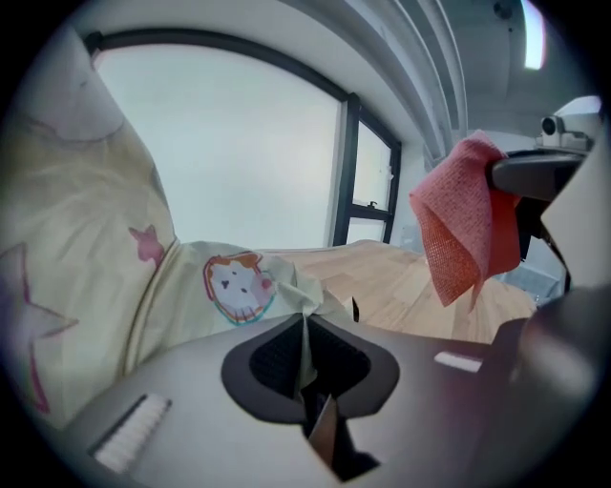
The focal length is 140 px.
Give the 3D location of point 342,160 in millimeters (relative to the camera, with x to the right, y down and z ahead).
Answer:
(262, -582, 907)

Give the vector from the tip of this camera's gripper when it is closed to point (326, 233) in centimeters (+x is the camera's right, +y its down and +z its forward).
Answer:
(15.8, -13.5, 95.0)

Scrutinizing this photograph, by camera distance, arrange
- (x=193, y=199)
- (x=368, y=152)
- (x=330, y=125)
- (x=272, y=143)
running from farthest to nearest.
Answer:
(x=368, y=152)
(x=330, y=125)
(x=272, y=143)
(x=193, y=199)

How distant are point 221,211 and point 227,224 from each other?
7.2 centimetres

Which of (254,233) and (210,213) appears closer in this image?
(210,213)

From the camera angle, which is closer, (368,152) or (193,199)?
(193,199)

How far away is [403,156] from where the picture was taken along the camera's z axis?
129.3cm

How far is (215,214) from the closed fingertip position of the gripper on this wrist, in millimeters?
681

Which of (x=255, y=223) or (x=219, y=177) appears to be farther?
(x=255, y=223)

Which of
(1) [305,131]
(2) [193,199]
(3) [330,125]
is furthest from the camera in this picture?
(3) [330,125]

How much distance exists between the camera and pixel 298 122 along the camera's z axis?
2.269 ft

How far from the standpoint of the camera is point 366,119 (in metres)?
0.896

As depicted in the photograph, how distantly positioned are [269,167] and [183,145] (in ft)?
1.380

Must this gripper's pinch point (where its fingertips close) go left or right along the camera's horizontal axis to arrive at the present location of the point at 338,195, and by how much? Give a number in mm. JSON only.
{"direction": "right", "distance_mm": 229}

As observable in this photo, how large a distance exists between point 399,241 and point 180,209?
1.908m

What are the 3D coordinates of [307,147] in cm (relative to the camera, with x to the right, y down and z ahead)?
(2.0, -58.7, 77.8)

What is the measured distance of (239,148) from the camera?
0.576m

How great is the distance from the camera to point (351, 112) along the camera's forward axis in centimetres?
79.7

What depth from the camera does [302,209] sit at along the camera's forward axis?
87.9 cm

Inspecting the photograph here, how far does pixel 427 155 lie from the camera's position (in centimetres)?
135.8

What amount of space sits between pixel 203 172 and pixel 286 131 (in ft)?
1.601

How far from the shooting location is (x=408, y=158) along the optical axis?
126.0 centimetres

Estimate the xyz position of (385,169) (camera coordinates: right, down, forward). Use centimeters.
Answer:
(83.7, -78.1, 129.0)

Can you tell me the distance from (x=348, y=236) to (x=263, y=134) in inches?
36.33

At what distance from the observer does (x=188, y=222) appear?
0.545 meters

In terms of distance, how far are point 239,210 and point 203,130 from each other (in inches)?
16.30
